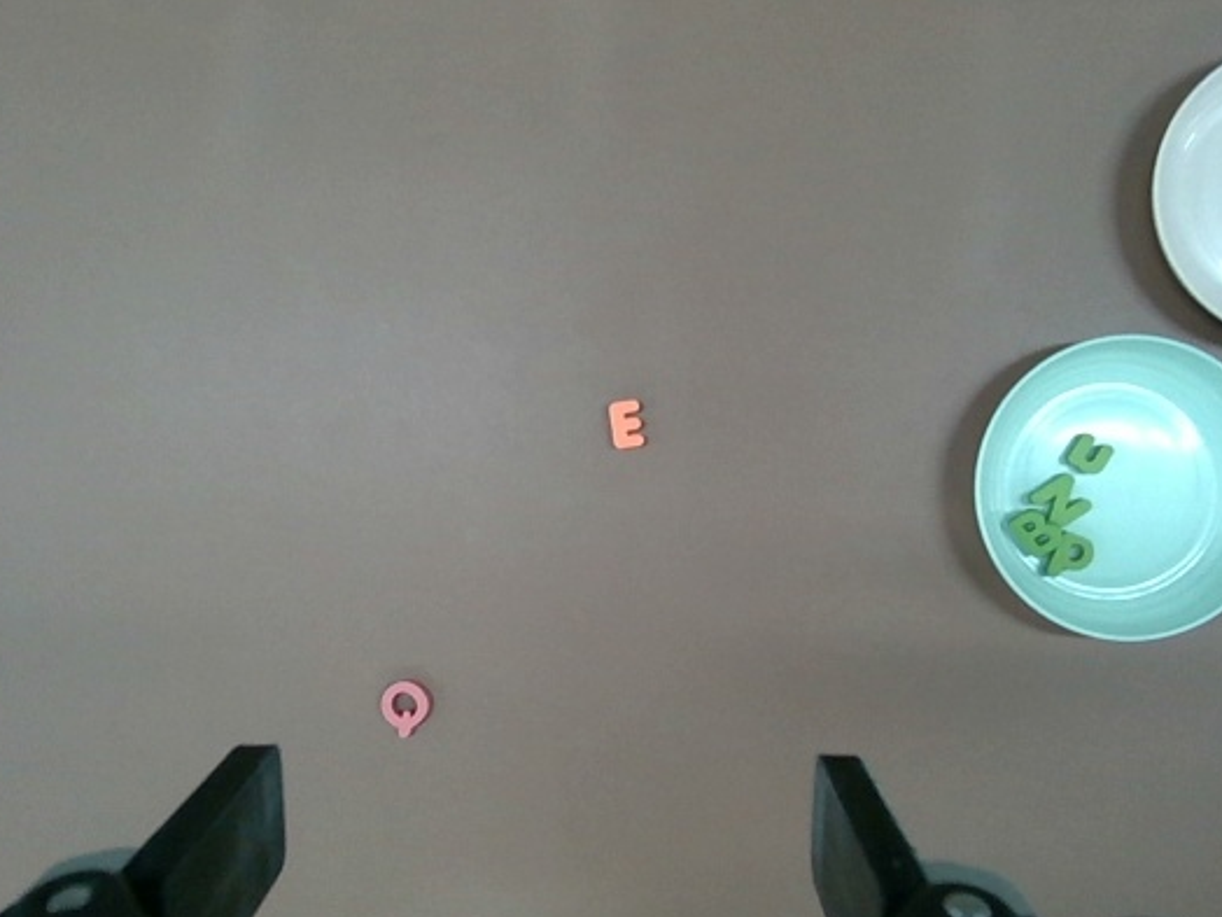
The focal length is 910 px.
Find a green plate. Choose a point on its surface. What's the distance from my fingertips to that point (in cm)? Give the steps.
Where the fingertips would meet: at (549, 797), depth ≈ 16.4 cm
Green plate: at (1176, 533), depth ≈ 60.0 cm
Forward = object depth − fingertip depth = 60.0 − 16.4 = 43.6 cm
Right of the fingertips ≈ 39.1 cm
Down from the fingertips ≈ -1.0 cm
Straight-line distance = √(forward² + right² + down²) = √(43.6² + 39.1² + (-1.0)²) = 58.6 cm
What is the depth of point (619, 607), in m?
0.62
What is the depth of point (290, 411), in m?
0.63
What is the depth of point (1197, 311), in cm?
60.3
